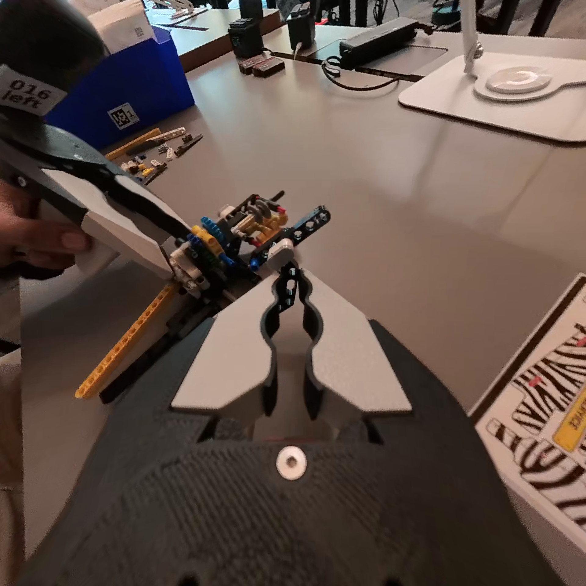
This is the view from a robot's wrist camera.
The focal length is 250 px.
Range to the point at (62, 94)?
7.3 inches

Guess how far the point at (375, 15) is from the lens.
56.9 inches

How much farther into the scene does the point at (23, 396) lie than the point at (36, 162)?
1.6 inches

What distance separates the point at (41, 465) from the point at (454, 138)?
18.5 inches

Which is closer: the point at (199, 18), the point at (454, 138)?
the point at (454, 138)

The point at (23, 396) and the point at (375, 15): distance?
87.9 inches

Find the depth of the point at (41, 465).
6.7 inches

